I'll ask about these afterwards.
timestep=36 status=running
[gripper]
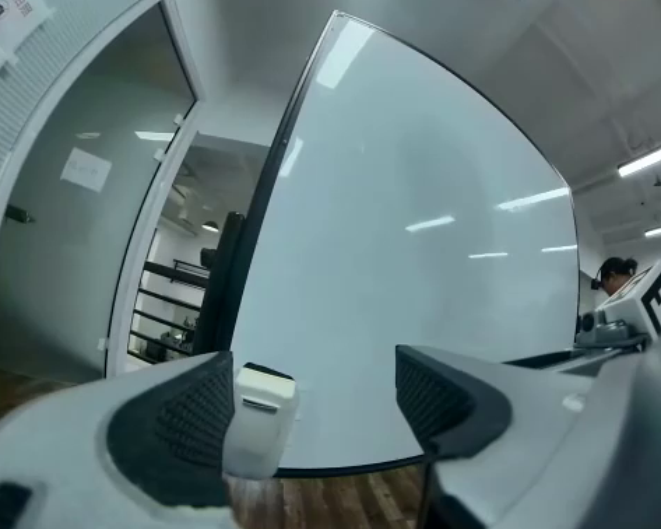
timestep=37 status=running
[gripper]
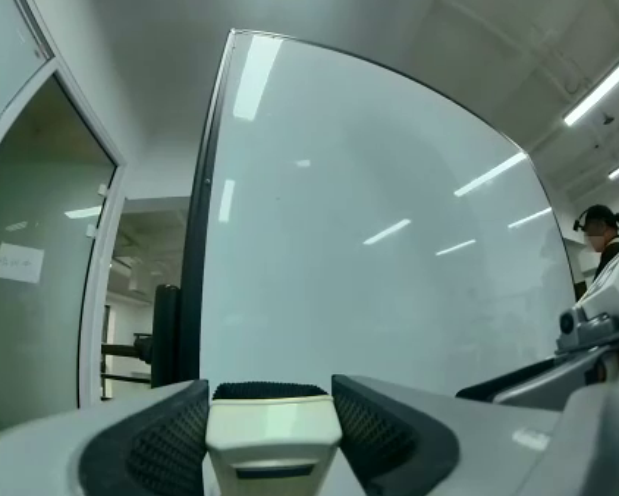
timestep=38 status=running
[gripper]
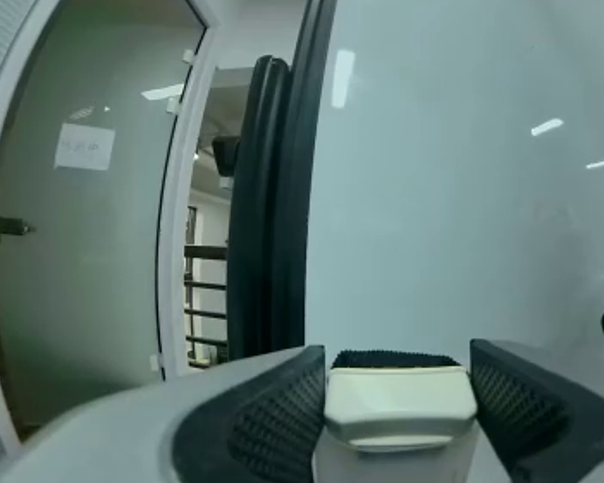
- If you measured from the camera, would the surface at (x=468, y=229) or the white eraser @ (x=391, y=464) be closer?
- The closer one is the white eraser @ (x=391, y=464).
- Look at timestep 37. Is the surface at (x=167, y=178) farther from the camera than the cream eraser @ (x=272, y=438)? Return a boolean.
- true
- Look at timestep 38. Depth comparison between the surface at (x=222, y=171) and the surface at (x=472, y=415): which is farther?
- Farther: the surface at (x=222, y=171)
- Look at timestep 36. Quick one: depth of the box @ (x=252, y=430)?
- That's 150mm.
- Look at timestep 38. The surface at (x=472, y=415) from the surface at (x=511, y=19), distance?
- Around 273mm.
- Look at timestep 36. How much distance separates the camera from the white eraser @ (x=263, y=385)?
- Estimated at 160mm.
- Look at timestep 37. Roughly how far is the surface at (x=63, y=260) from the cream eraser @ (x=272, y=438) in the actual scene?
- I get 1510mm.
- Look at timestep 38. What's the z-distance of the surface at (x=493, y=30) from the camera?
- The depth is 125mm.
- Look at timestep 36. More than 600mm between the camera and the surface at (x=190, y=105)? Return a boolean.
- true
